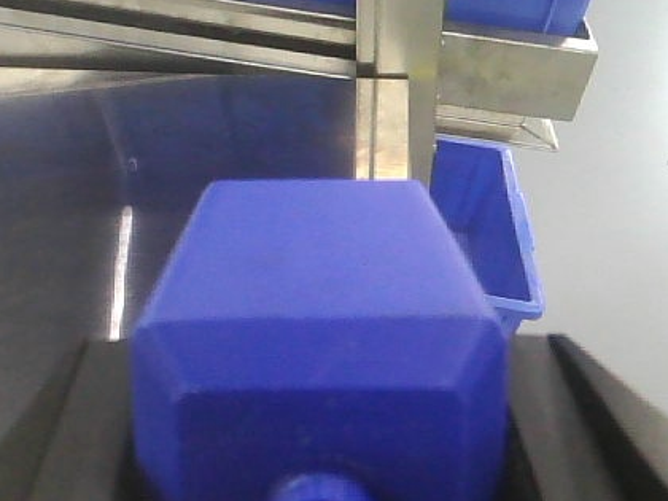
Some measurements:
Of the point at (420, 217) and the point at (635, 245), which one is farther from the camera?
1) the point at (635, 245)
2) the point at (420, 217)
Answer:
1
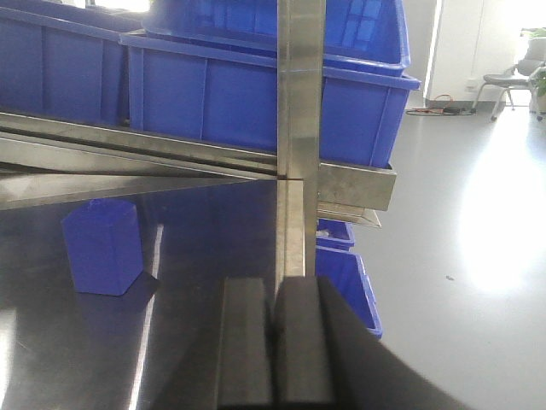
Of the point at (529, 225) and the point at (406, 325), which one is farther from the camera?
1) the point at (529, 225)
2) the point at (406, 325)
Answer:
1
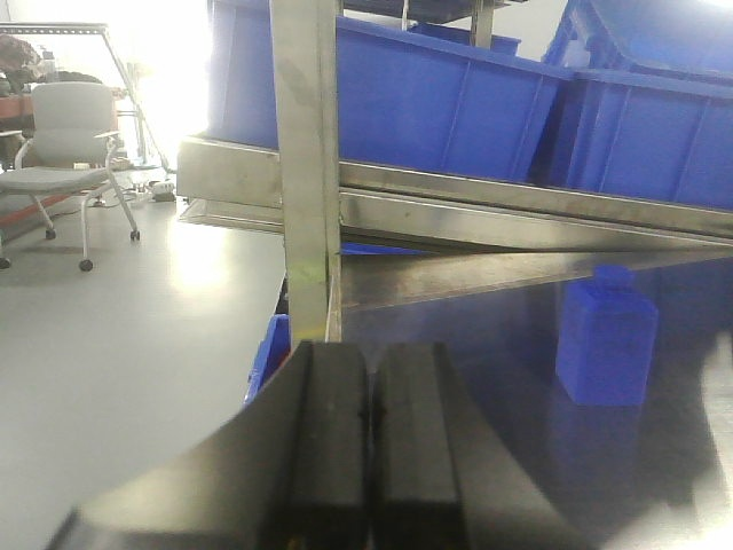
Of the point at (322, 228) and the point at (371, 157), which one is farther from the camera?
1) the point at (371, 157)
2) the point at (322, 228)
Answer:
1
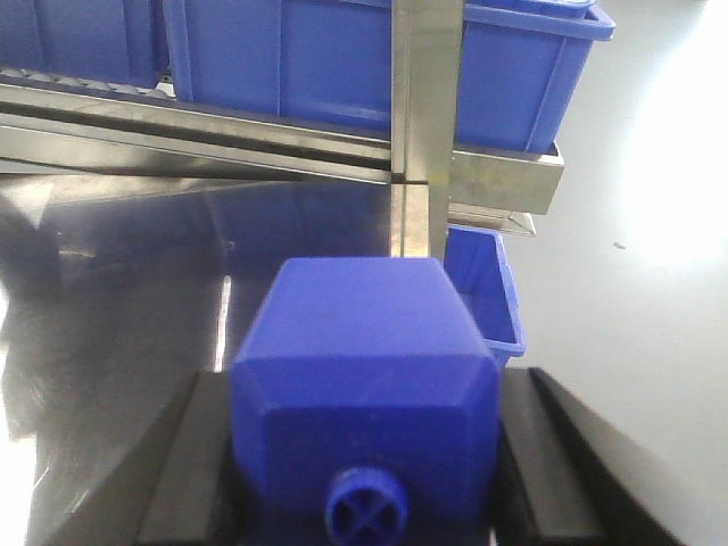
Of the point at (364, 482) and the point at (633, 272), which one is farther from the camera?
1) the point at (364, 482)
2) the point at (633, 272)
Answer:
2
